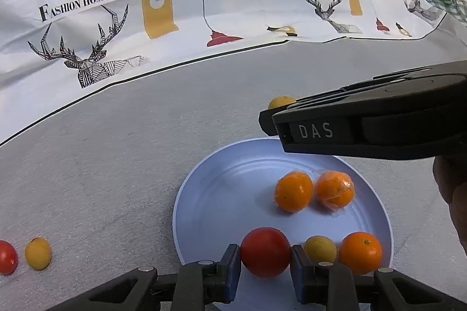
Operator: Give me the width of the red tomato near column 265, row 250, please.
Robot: 2.7 cm
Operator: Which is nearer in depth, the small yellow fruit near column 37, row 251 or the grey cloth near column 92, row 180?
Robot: The small yellow fruit
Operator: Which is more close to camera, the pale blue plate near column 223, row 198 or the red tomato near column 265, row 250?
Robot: The red tomato
